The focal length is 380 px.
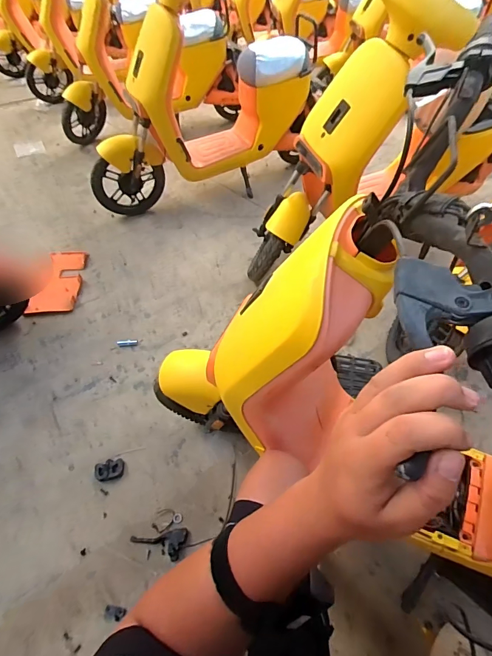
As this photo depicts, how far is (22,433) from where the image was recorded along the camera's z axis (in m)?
1.20

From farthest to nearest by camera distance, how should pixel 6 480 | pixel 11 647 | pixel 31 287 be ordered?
pixel 31 287
pixel 6 480
pixel 11 647

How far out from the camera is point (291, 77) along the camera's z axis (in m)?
1.95

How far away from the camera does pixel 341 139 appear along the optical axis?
1237 mm

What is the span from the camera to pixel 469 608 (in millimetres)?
910

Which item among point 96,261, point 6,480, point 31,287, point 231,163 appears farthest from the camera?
point 231,163

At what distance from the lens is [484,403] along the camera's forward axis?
4.257ft

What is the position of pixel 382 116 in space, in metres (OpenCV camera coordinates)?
(0.436, -0.671, 1.194)

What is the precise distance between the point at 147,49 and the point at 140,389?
1.42 metres

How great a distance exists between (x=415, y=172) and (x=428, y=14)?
39.71 inches

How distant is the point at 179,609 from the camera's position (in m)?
0.32

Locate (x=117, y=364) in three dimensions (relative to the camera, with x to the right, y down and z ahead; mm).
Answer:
(-479, 137, 1399)

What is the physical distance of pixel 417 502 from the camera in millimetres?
225

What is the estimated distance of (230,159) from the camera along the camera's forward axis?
202.2 cm

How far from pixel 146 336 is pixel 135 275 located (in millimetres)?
399

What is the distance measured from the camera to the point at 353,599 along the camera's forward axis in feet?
3.11

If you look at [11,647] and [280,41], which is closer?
[11,647]

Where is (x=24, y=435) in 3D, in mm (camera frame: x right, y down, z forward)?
(-707, 342, 1199)

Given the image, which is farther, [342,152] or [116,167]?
[116,167]

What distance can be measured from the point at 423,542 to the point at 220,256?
1.42 m

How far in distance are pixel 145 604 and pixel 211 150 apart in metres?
2.09

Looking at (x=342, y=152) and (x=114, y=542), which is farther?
(x=342, y=152)

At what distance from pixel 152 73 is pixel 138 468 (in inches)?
63.00
